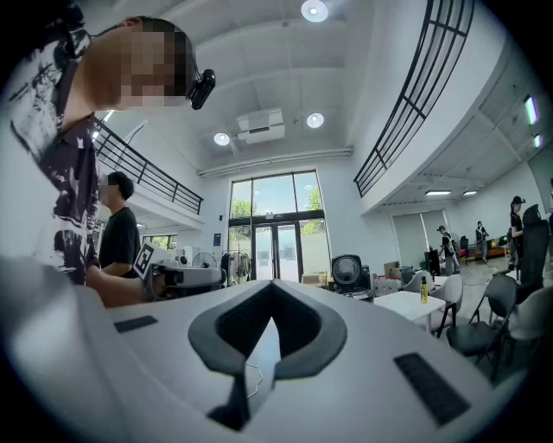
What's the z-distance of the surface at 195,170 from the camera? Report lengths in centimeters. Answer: Maybe 489.8 cm.
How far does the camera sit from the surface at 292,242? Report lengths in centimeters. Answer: I'd estimate 434.4 cm.
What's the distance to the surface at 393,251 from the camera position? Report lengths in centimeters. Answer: The surface at 393,251 sits about 332.1 cm away.
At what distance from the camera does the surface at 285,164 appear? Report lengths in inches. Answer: About 192.5 in from the camera.
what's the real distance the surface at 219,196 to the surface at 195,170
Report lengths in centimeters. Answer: approx 158.5 cm
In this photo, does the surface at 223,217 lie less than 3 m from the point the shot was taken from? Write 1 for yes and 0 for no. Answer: 0
